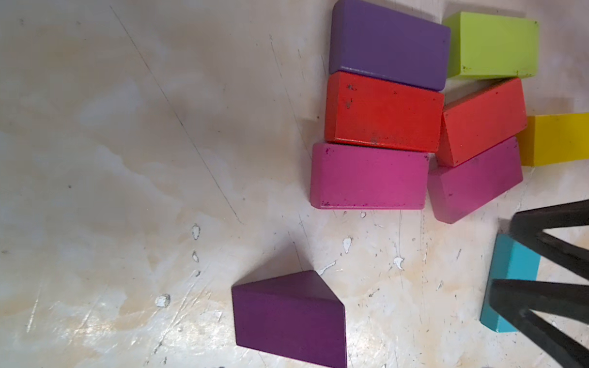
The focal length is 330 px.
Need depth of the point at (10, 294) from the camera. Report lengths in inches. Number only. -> 5
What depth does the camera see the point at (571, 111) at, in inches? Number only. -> 8
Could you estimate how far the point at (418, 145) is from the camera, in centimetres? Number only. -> 16
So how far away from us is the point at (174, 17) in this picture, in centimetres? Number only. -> 14
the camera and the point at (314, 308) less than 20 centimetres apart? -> Yep
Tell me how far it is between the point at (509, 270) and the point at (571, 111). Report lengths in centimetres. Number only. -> 12
